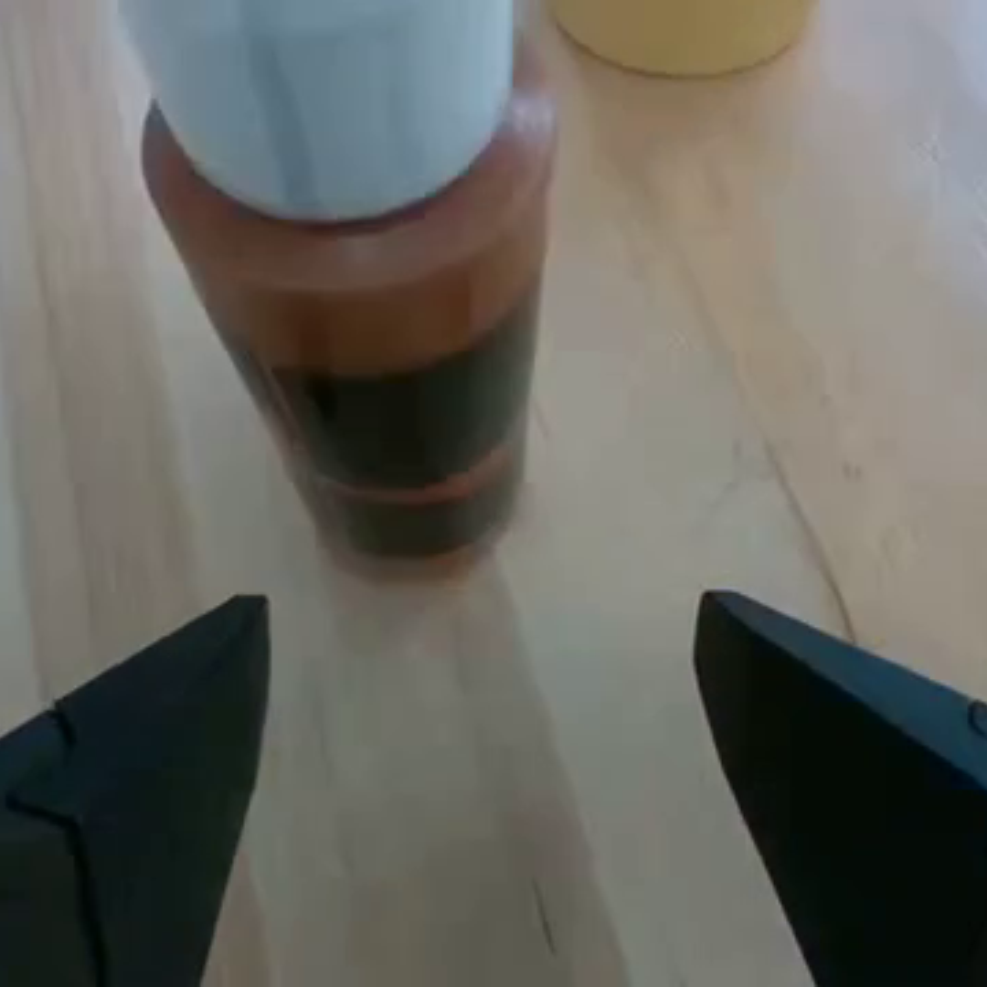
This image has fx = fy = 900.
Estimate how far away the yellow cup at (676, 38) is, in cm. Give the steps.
Actual span ≈ 4.0 cm
Edge pixels: (577, 38), (793, 38)
Span in the image = 793 − 577 = 216 px
Depth = focal length × actual span / span in the image = 900 × 4.0 / 216 = 16.7 cm
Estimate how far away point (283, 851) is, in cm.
12.0
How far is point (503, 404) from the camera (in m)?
0.095
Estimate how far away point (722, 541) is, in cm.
13.3
